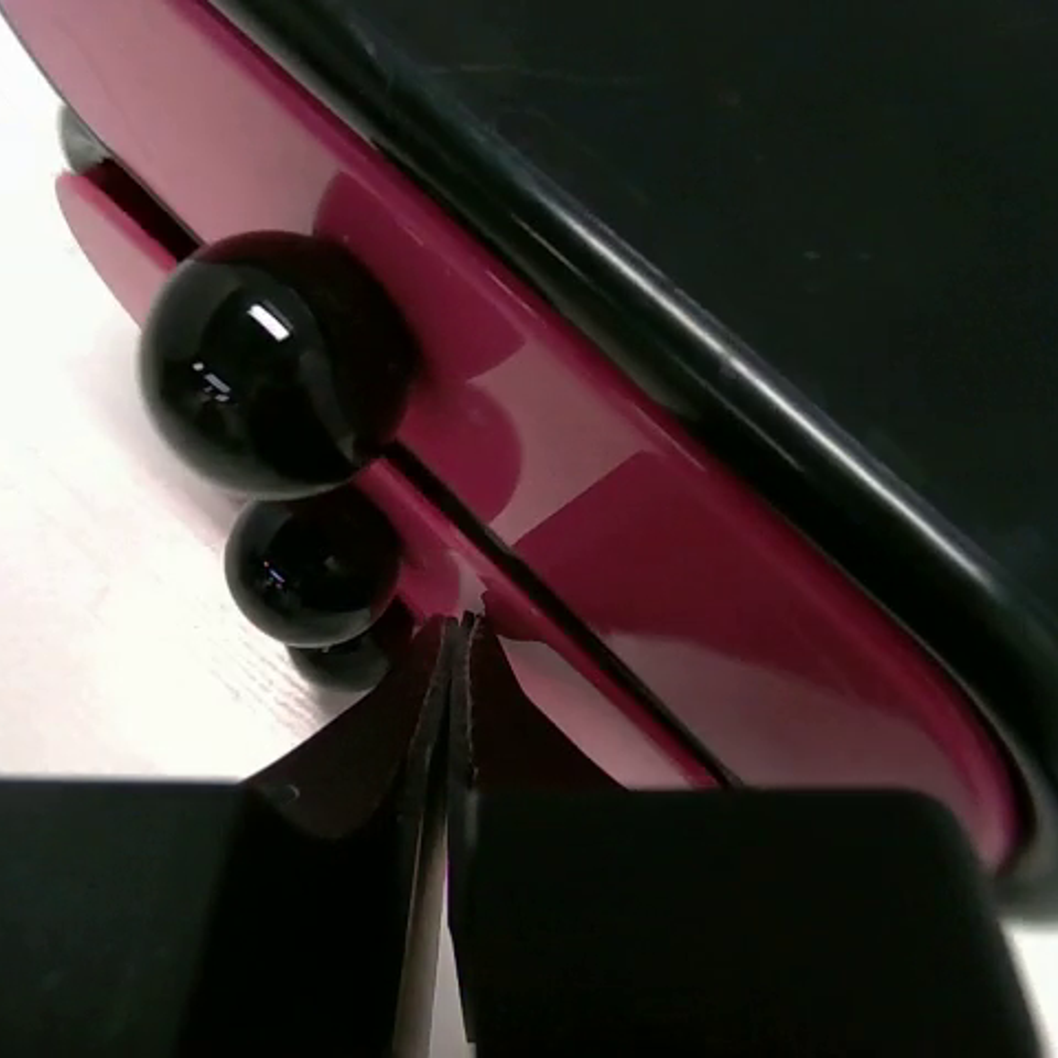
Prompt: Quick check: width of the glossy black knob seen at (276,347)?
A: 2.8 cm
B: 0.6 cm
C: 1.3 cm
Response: A: 2.8 cm

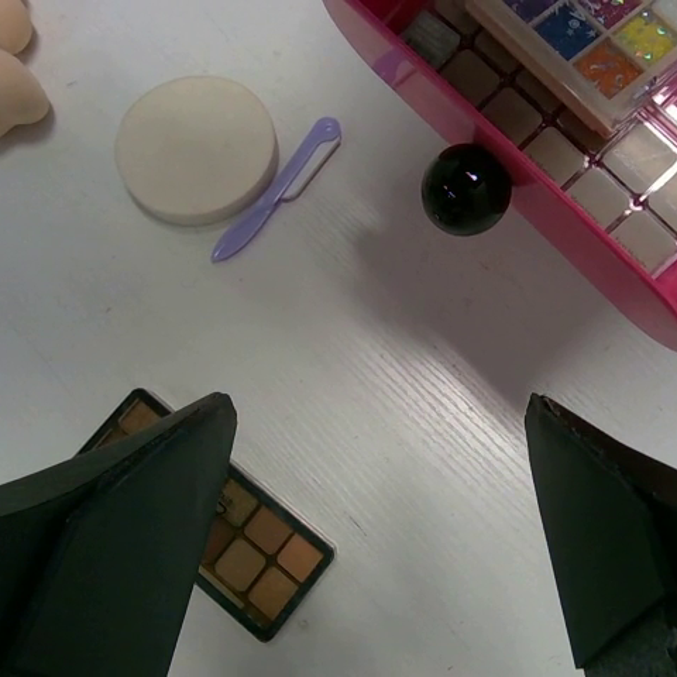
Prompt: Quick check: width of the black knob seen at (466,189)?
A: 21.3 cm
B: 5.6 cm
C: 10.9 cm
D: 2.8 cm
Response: D: 2.8 cm

